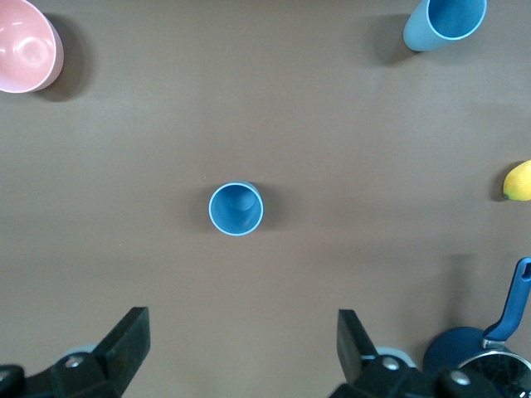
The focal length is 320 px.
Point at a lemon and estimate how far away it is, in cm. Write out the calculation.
Position in the image: (518, 181)
Endpoints: (516, 166), (516, 200)
Size in pixels = 200 - 166 = 34 px
Actual size ≈ 5.7 cm
Depth = focal length × actual size / size in pixels = 320 × 5.7 / 34 = 53.6 cm
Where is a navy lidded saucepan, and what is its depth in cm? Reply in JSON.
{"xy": [478, 360], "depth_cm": 53.4}
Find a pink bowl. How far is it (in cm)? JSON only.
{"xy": [26, 46], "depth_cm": 50.6}
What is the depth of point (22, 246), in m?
0.583
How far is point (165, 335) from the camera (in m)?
0.620
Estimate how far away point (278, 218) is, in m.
0.575
